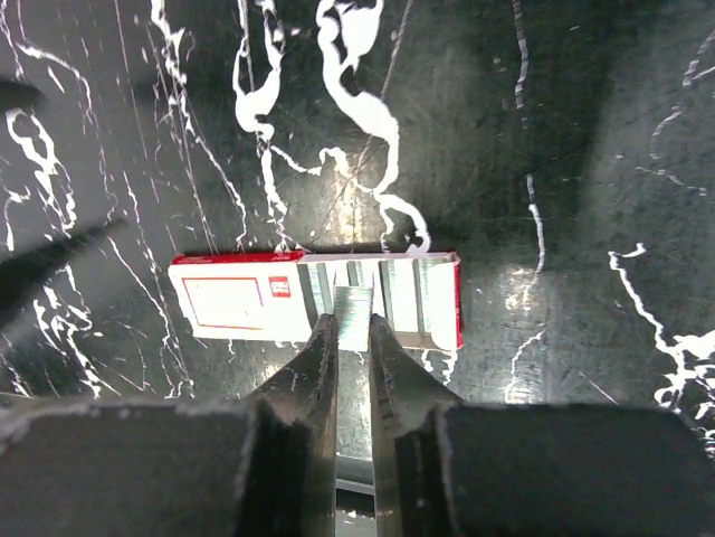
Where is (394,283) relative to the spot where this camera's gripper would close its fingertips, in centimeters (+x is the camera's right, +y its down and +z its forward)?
(1.5, -1.5, 3.0)

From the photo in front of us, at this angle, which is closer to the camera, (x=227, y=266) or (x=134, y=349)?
(x=227, y=266)

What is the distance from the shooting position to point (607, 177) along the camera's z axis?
141 mm

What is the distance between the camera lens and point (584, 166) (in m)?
0.141

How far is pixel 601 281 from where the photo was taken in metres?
0.155

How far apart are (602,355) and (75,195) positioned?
252 mm

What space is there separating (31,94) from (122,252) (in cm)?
8.1

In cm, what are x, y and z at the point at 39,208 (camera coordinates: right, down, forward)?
(-17.1, -3.4, 23.0)

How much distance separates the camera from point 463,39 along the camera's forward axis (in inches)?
5.39

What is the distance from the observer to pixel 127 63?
177mm

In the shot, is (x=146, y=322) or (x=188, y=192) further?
(x=146, y=322)

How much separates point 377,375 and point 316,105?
0.352 feet

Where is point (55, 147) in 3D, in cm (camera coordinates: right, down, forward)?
(-14.8, -6.1, 20.8)

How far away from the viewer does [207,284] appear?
0.656ft

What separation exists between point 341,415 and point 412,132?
0.144 m

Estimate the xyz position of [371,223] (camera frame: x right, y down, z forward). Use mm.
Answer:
(4, -20, 173)

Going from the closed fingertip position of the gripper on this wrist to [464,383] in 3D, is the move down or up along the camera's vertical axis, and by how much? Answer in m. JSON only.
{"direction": "down", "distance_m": 0.029}

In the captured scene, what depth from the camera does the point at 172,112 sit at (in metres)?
0.180

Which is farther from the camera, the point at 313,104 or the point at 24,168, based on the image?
the point at 24,168

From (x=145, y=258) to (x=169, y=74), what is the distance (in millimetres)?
92

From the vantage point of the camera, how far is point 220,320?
20.7 centimetres

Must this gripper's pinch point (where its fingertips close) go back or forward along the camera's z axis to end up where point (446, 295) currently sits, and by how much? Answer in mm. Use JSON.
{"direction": "forward", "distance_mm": 19}

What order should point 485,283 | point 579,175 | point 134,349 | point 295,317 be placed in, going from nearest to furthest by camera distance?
1. point 579,175
2. point 485,283
3. point 295,317
4. point 134,349

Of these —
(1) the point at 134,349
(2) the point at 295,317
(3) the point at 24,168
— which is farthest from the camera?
(1) the point at 134,349

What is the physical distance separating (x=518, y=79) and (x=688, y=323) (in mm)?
103

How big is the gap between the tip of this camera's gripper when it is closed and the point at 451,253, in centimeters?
4.9

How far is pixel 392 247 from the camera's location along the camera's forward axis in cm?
17.5
